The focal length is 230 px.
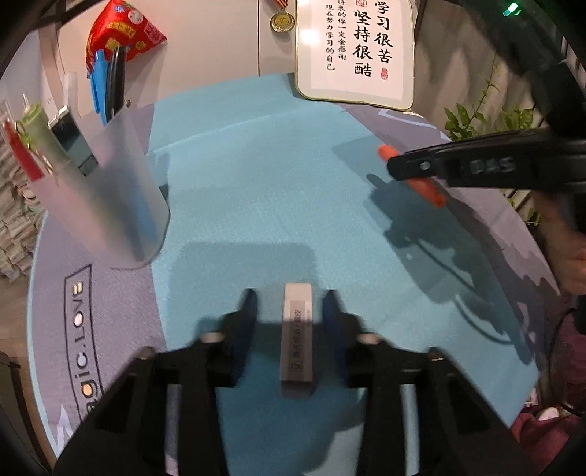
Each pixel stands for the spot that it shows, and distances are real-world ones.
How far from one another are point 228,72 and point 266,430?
2.180 feet

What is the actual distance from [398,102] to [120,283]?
0.410 metres

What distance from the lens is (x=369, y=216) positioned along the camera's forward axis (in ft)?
0.540

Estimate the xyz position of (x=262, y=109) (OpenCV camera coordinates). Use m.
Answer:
(-0.041, -0.165, 0.252)

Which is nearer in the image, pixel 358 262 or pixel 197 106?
pixel 358 262

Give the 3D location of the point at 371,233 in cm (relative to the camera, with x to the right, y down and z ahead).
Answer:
(5.6, -0.4, 15.6)

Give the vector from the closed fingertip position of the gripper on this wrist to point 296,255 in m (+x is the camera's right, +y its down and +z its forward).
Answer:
(0.002, -0.025, 0.013)

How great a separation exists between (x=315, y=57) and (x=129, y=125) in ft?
0.876

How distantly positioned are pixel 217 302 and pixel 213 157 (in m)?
0.137

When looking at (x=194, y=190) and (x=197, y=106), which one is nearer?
(x=194, y=190)

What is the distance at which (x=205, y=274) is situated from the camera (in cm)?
13.2

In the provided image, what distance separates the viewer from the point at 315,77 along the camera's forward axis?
0.255 m

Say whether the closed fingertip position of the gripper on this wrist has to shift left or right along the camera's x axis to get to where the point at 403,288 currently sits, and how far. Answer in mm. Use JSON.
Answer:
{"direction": "right", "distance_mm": 72}

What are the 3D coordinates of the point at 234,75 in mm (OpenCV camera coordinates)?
(-157, -433, 463)

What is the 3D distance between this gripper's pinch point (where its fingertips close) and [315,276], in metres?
0.018

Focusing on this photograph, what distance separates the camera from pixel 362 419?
0.089 m

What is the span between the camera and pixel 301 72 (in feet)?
0.818

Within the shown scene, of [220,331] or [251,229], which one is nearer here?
[220,331]

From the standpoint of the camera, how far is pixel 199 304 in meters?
0.122

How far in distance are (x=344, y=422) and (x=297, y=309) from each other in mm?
71

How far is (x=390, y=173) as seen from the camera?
152 millimetres

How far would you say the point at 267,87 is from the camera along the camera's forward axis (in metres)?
0.300

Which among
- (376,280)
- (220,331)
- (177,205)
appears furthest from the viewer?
(177,205)

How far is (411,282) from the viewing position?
5.35 inches

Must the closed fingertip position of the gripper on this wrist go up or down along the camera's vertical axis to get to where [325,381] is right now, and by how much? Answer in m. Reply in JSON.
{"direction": "down", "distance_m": 0.041}

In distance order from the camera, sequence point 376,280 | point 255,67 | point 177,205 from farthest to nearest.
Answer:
point 255,67
point 177,205
point 376,280

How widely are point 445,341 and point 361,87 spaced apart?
32.9cm
